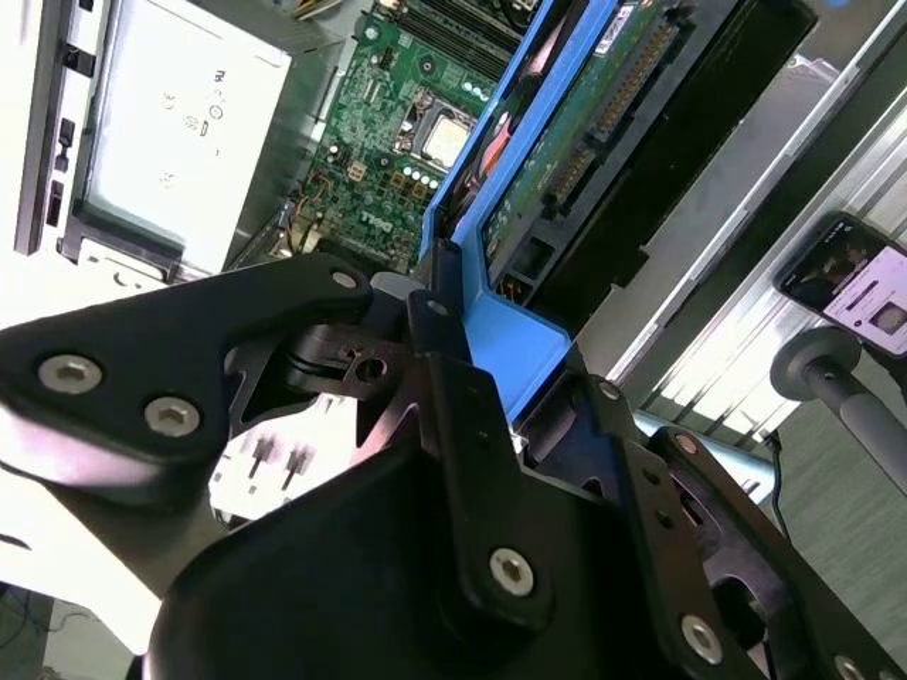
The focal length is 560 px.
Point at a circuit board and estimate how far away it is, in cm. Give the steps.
Position in the image: (407, 105)
Edge pixels: (351, 247), (430, 49)
Apparent size = √((430 − 351)² + (247 − 49)²) = 213 px
True size ≈ 16.0 cm
Distance from the camera = focal length × true size / apparent size = 560 × 16.0 / 213 = 42.1 cm
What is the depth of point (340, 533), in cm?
6.7
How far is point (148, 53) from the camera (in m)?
0.26
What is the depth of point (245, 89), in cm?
26.9
